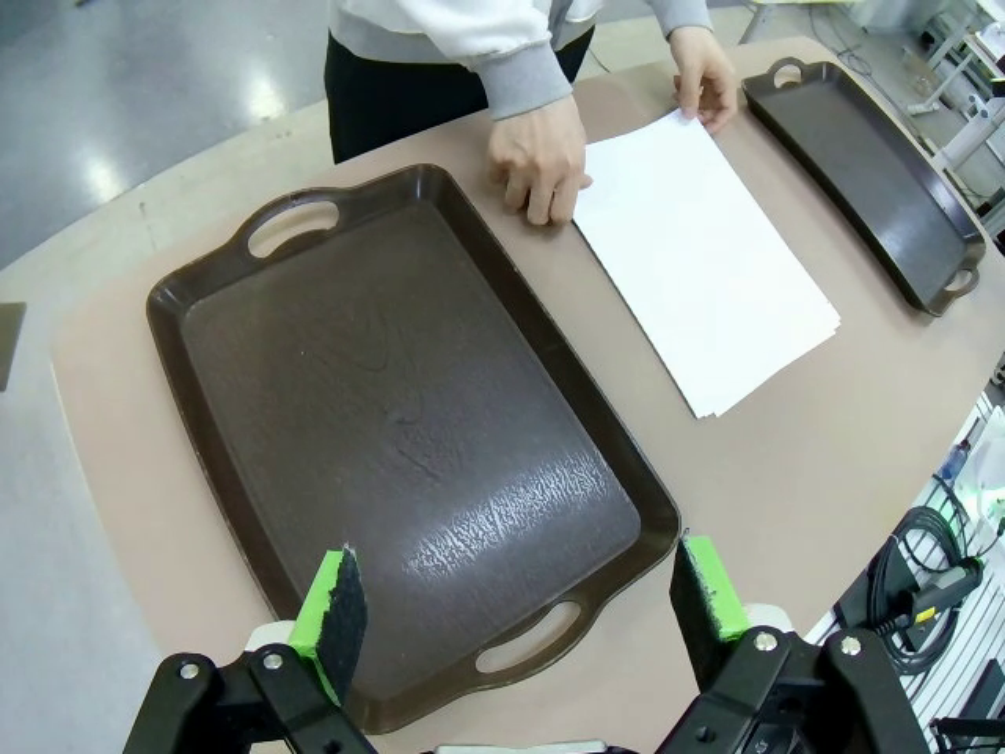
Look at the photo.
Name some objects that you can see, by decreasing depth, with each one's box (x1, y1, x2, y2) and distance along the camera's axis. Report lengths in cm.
1. coiled black cable: [867, 507, 966, 675]; 62.2 cm
2. brown plastic tray: [743, 58, 985, 316]; 62.2 cm
3. brown plastic tray: [148, 165, 680, 732]; 43.3 cm

